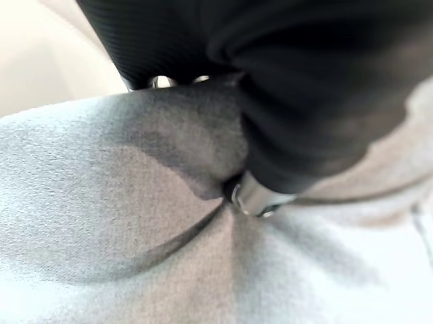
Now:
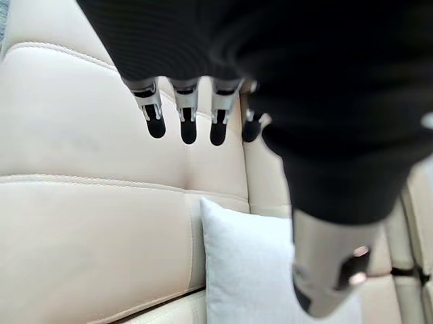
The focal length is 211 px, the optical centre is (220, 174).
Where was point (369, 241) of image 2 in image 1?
on the gripper
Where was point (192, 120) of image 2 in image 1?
moved
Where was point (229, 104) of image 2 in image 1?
moved
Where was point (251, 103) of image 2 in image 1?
on the gripper
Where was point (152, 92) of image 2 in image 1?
on the gripper
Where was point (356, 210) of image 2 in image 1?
on the gripper
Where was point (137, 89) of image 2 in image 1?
on the gripper
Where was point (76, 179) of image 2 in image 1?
out of view
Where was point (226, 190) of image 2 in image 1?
hidden
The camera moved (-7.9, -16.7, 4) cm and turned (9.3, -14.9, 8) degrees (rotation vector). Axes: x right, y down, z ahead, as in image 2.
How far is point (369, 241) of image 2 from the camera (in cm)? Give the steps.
In image 1: it moves with the camera, so can't triangulate
Depth by eye ≈ 6.3 cm
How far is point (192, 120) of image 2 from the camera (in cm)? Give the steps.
In image 1: it moved, so can't triangulate
Depth by eye ≈ 17.3 cm
